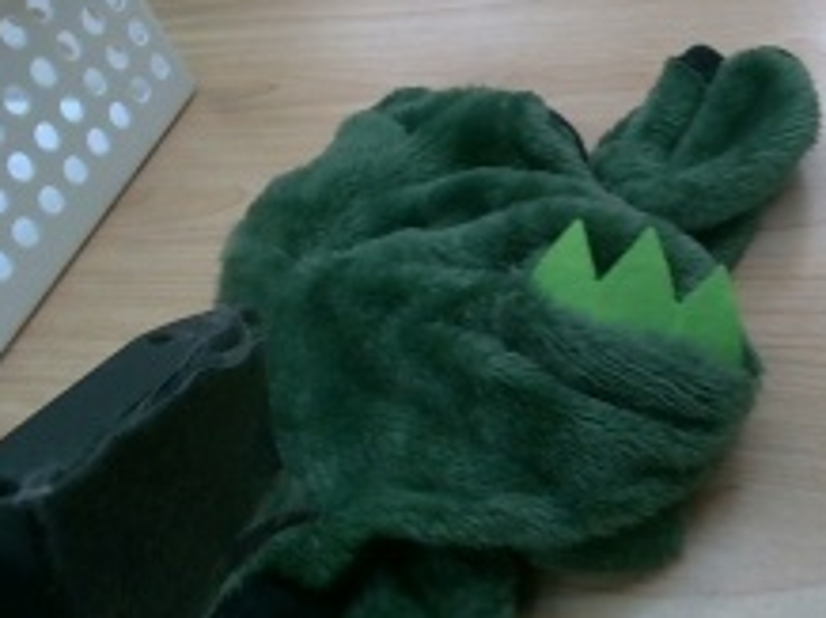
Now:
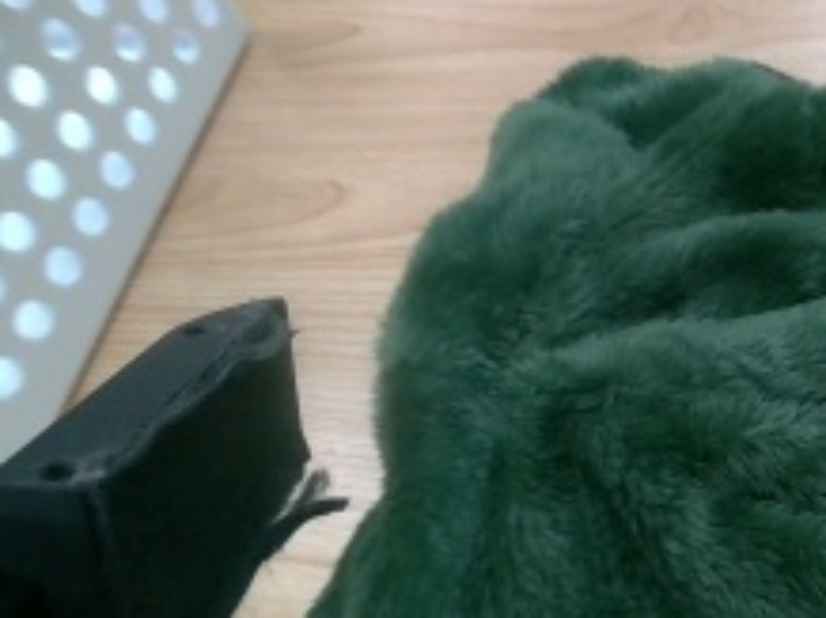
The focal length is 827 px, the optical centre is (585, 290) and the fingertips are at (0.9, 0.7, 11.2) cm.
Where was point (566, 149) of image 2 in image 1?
[362, 135]
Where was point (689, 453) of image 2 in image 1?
[389, 294]
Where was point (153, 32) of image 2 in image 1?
[116, 76]
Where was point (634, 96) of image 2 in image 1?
[415, 105]
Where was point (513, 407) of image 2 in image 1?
[297, 281]
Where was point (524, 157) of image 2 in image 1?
[338, 141]
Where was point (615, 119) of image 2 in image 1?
[400, 118]
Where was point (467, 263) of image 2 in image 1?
[285, 199]
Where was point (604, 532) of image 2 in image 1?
[332, 343]
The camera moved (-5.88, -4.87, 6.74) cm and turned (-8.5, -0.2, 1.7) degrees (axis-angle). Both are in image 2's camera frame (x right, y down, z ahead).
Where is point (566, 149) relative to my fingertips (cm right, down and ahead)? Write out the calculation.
Same point in image 1: (362, 135)
Lens distortion: small
Without the rotation = (362, 135) rotated by (8.5, 0.2, -1.7) degrees = (350, 11)
Disparity in x = 350 - 566 = -216 px
Pixels from centre = 350 - 585 = -235 px
Depth = (focal length · move right - pixels from centre · move ahead) / disparity = (827 · (-5.88) - (-235) · 6.74) / (-216) = (-4862.76 - (-1583.9)) / (-216) = -3278.86 / (-216) = 15.2 cm
Right of the camera = (x - centre x) · depth / focal length = (566 - 585) · 15.2 / 827 = -0.3 cm
Down from the camera = (y - centre y) · depth / focal length = (149 - 290) · 15.2 / 827 = -2.6 cm
From the fingertips = (right, down, depth) - fingertips = (-0.3, -2.6, 15.2) - (0.9, 0.7, 11.2) = (-1.2, -3.3, 4.0) cm
Between the fingers? no
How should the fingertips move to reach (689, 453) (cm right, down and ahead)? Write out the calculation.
Same point in image 1: (389, 294)
Lens distortion: small
Without the rotation = (389, 294) rotated by (8.5, 0.2, -1.7) degrees = (389, 176)
Disparity in x = 389 - 689 = -300 px
Pixels from centre = 389 - 585 = -196 px
Depth = (focal length · move right - pixels from centre · move ahead) / disparity = (827 · (-5.88) - (-196) · 6.74) / (-300) = (-4862.76 - (-1321.04)) / (-300) = -3541.72 / (-300) = 11.8 cm
Right of the camera = (x - centre x) · depth / focal length = (689 - 585) · 11.8 / 827 = 1.5 cm
Down from the camera = (y - centre y) · depth / focal length = (453 - 290) · 11.8 / 827 = 2.3 cm
From the fingertips = (right, down, depth) - fingertips = (1.5, 2.3, 11.8) - (0.9, 0.7, 11.2) = (0.6, 1.6, 0.6) cm
Between the fingers? maybe
